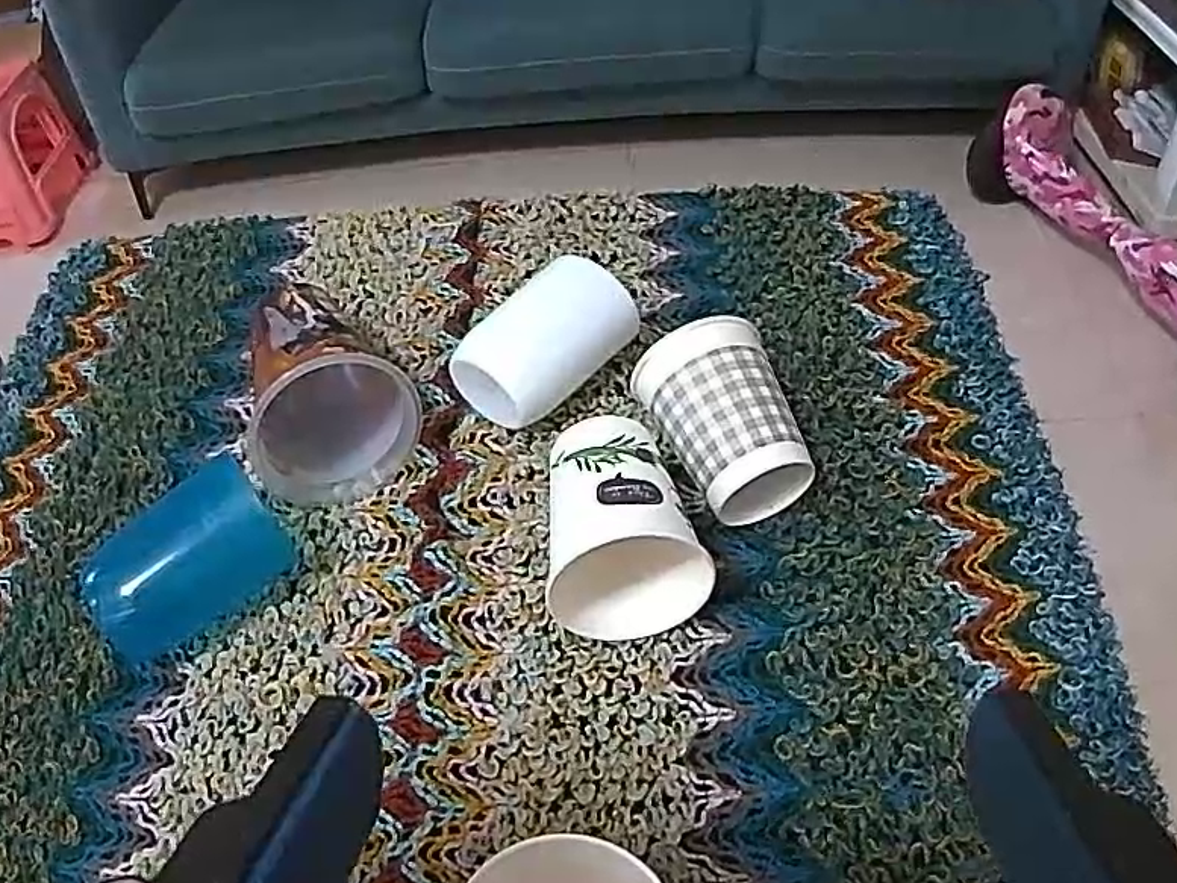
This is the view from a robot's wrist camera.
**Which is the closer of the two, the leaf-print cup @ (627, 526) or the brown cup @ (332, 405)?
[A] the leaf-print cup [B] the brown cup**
A

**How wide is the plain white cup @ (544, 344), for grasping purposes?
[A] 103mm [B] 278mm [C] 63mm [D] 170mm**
C

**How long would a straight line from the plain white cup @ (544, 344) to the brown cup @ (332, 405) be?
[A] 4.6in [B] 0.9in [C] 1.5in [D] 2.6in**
A

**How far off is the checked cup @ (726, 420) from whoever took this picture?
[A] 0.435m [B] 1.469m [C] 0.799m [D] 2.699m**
A

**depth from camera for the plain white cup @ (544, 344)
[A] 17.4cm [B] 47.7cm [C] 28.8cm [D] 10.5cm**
B

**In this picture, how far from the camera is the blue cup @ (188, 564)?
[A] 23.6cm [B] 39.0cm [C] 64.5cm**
B

